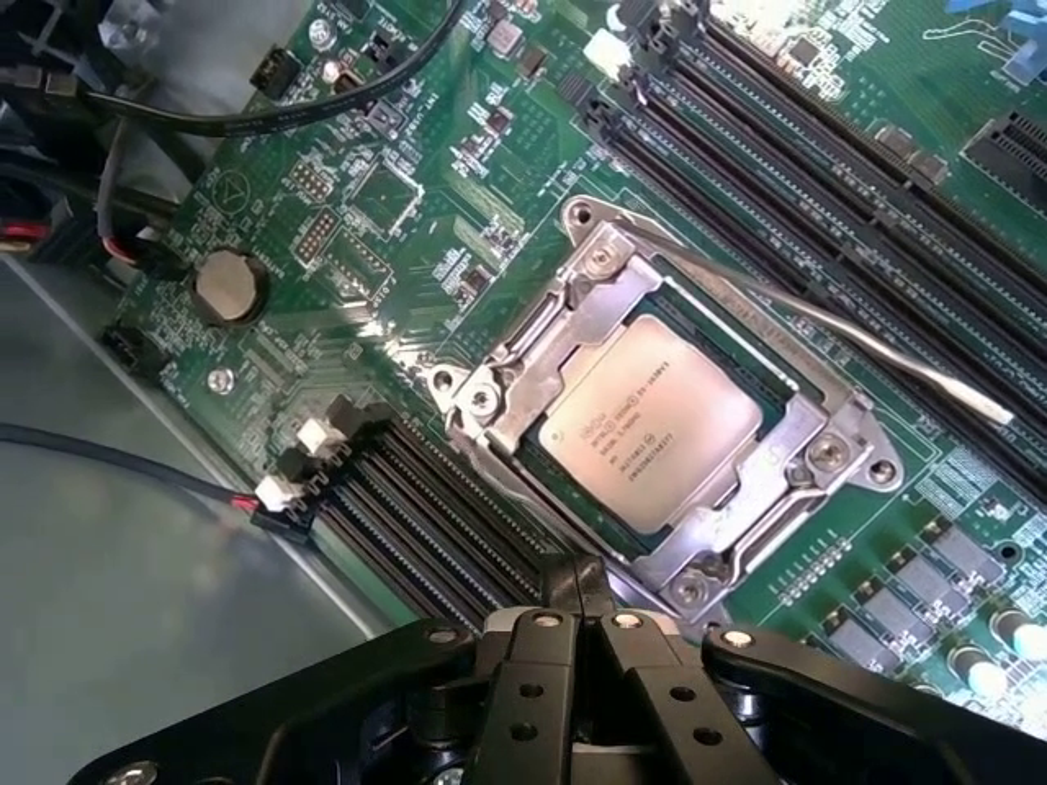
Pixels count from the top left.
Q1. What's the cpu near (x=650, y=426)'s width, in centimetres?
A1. The cpu near (x=650, y=426): about 4.3 centimetres.

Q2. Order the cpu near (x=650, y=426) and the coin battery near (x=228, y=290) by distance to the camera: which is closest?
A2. The nearer one is the cpu.

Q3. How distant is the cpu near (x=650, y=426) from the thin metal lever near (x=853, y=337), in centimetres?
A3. It's about 5.0 centimetres.

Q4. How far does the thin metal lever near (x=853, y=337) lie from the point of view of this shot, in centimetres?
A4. 14.6 centimetres from the camera.

